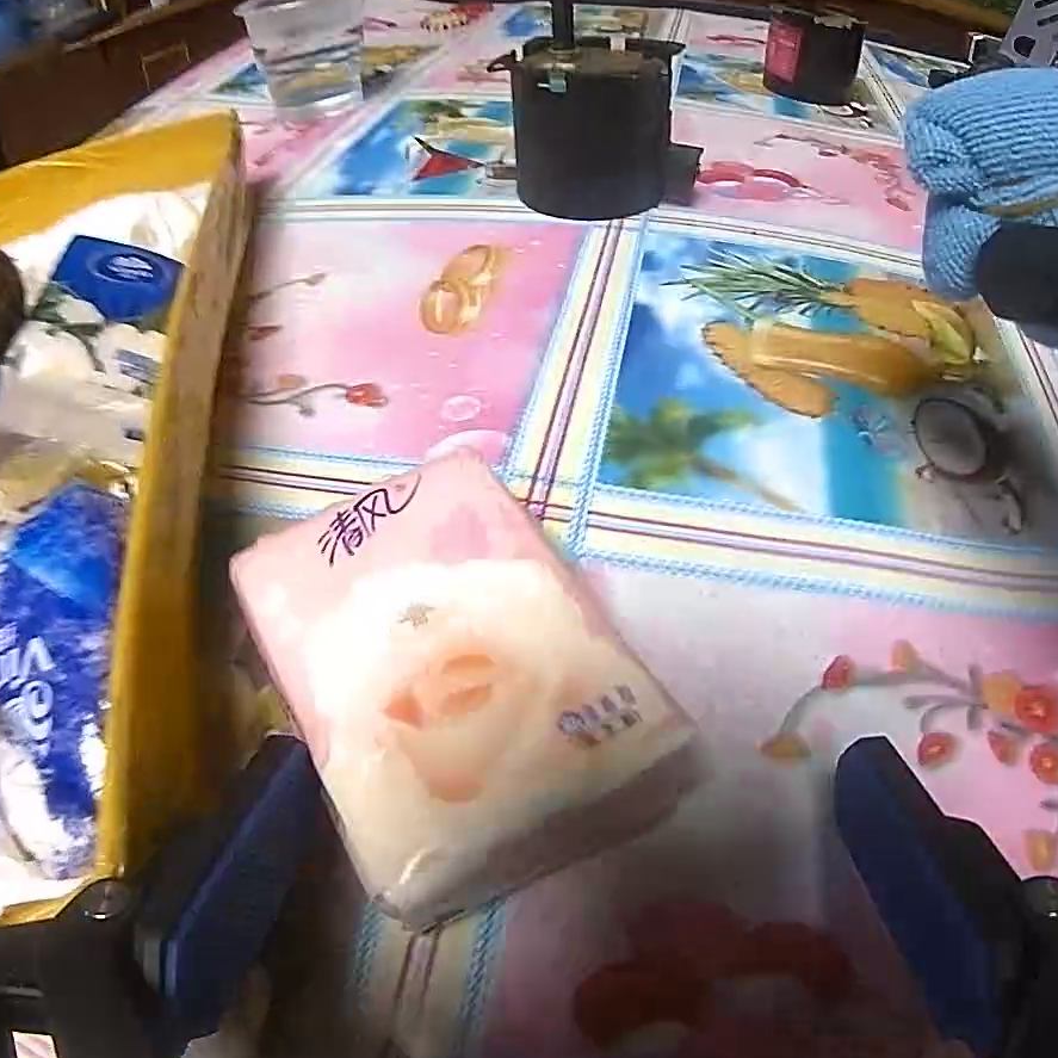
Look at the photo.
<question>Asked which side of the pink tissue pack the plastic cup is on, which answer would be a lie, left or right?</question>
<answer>right</answer>
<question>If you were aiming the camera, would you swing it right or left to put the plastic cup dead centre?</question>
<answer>left</answer>
